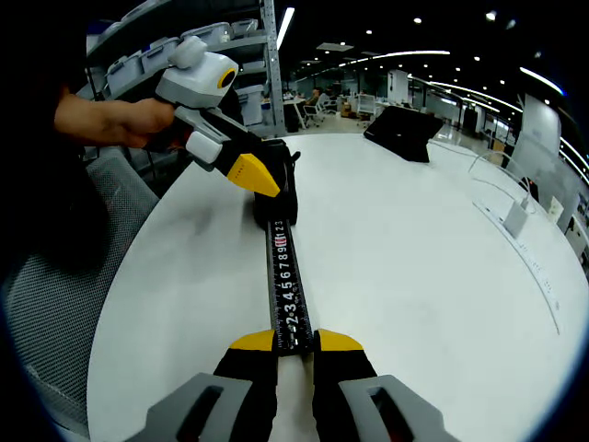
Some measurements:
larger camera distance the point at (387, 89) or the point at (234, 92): the point at (387, 89)
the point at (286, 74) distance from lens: 4129mm
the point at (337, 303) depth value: 147mm
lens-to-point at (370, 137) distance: 495mm
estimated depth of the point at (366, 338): 122mm
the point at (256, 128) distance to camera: 944mm
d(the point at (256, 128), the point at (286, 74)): 5084mm
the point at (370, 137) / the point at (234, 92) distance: 773mm
